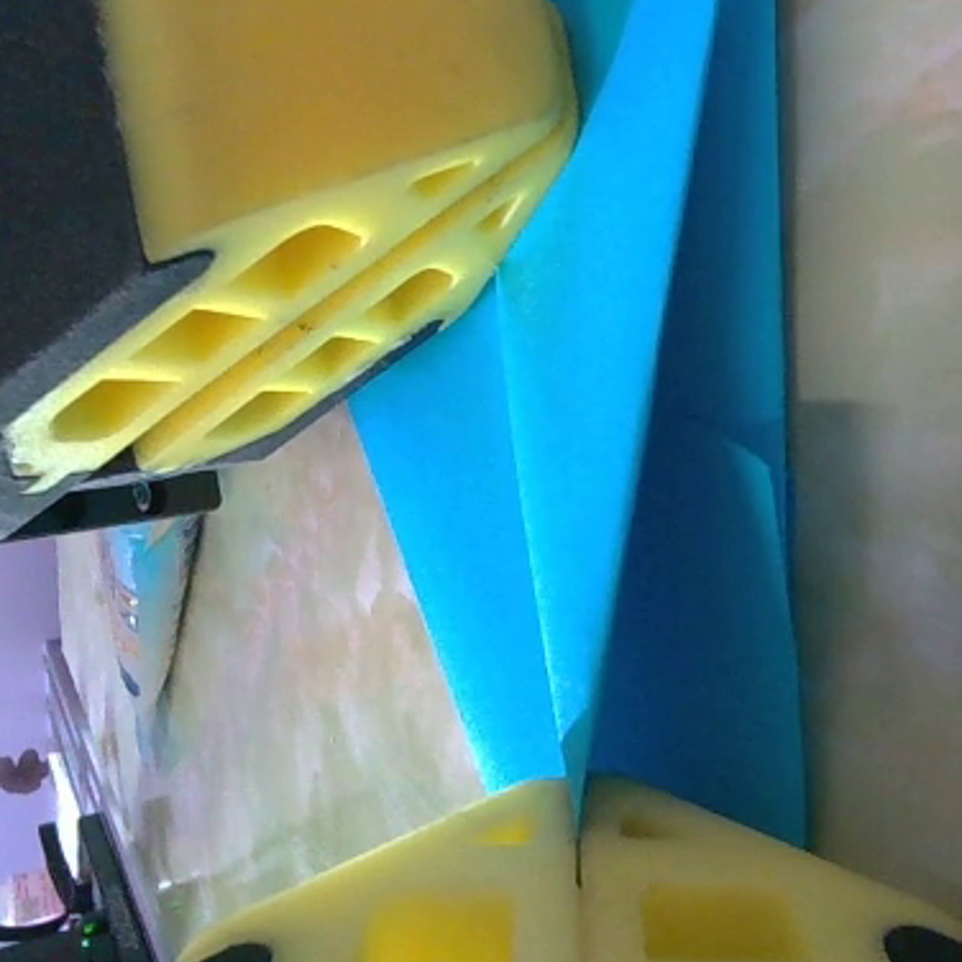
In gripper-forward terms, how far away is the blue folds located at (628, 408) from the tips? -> Still 1.2 cm.
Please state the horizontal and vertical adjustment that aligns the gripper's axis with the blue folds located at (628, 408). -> Move 0.5 cm right and 3.7 cm up.
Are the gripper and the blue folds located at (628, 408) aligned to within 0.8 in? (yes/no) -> no
